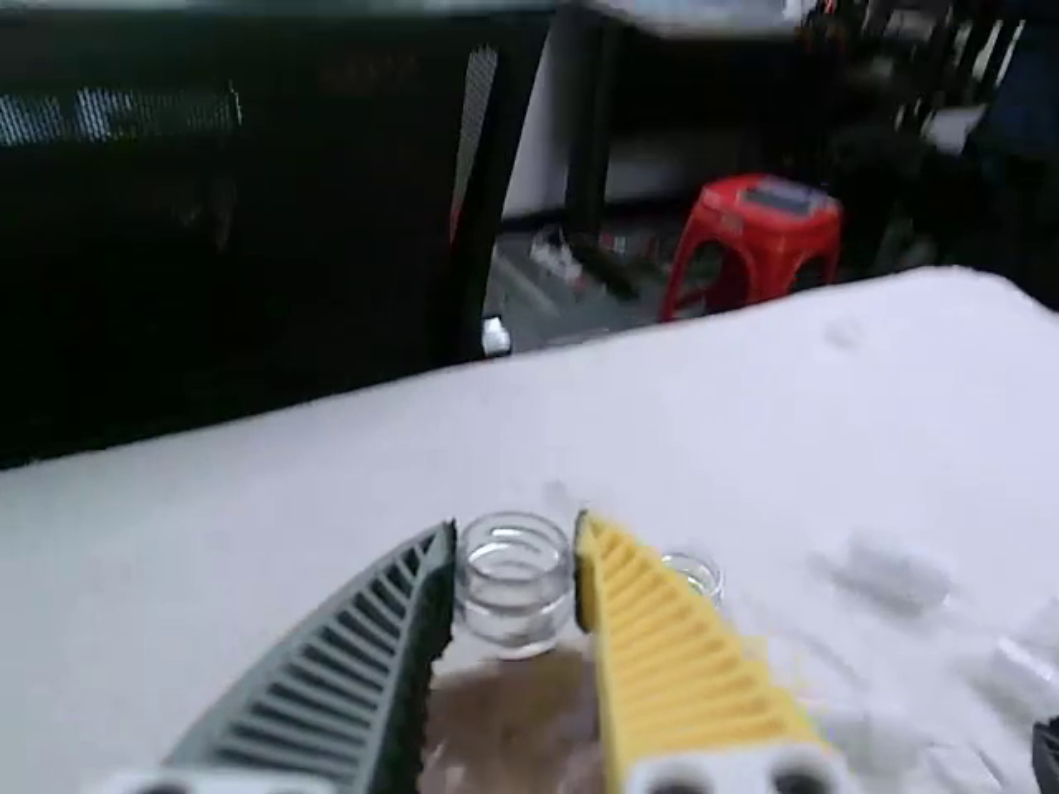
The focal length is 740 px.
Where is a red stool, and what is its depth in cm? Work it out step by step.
Location: (773, 224)
Edge pixels: (677, 253), (839, 222)
Size in pixels = sqrt((839 - 677)**2 + (253 - 222)**2) = 165 px
True size ~ 32.6 cm
Depth = focal length * true size / size in pixels = 740 * 32.6 / 165 = 146.2 cm
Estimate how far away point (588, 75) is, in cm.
188.7
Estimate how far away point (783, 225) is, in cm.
143.7
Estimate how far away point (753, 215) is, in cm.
146.7
